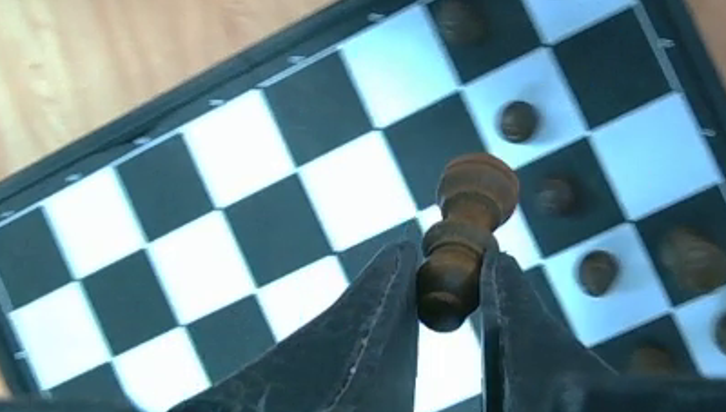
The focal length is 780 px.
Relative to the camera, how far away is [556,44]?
27.6 centimetres

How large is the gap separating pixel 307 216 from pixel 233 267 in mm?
38

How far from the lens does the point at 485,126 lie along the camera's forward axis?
0.286m

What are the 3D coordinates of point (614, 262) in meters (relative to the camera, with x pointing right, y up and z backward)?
(0.090, -0.020, -0.271)

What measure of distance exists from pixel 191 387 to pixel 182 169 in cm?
8.8

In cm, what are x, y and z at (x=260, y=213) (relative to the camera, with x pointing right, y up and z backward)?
(-3.9, -0.3, -31.6)

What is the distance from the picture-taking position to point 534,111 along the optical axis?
0.903ft

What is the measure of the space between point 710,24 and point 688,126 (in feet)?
0.149

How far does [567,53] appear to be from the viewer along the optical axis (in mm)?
275

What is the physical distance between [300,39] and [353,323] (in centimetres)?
21.8

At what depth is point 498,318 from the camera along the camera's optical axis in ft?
0.333

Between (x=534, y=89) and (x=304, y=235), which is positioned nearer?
(x=534, y=89)

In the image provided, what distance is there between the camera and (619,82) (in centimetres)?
27.0

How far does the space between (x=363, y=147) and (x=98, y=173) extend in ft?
0.370

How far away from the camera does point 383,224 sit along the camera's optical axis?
0.301 meters

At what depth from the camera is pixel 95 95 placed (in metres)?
0.358

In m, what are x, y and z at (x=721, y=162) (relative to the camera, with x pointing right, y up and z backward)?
(0.128, 0.015, -0.262)

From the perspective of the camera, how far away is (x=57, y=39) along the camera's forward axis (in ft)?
1.185

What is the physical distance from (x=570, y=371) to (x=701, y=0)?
0.791 ft

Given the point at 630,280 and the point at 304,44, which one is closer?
the point at 630,280

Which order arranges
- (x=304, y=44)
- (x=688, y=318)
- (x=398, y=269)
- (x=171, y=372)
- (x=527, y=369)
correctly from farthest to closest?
(x=171, y=372)
(x=304, y=44)
(x=688, y=318)
(x=398, y=269)
(x=527, y=369)

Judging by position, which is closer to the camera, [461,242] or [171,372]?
[461,242]

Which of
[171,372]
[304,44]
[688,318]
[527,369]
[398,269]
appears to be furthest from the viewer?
[171,372]
